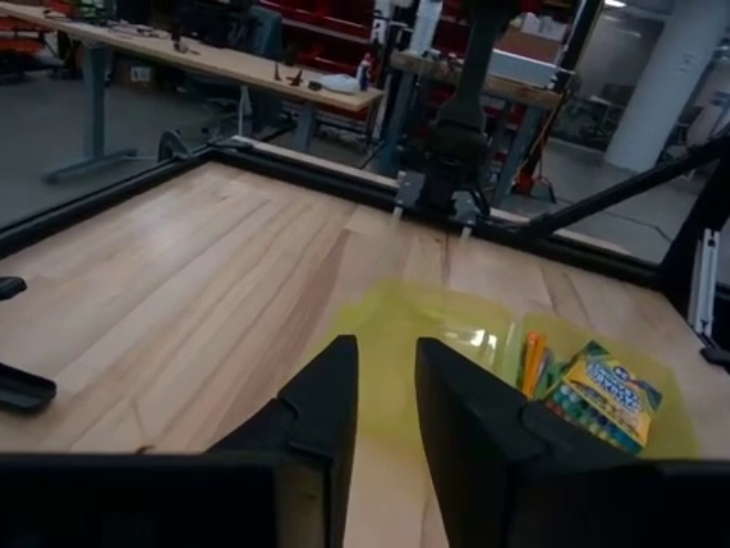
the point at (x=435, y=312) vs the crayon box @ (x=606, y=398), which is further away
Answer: point at (x=435, y=312)
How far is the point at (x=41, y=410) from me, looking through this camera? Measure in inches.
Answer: 11.6
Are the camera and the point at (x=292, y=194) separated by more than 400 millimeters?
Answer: Yes
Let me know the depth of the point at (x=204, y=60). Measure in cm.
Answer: 235.6
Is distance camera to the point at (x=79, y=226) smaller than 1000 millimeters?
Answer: Yes
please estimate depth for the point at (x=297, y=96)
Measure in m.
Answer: 2.249
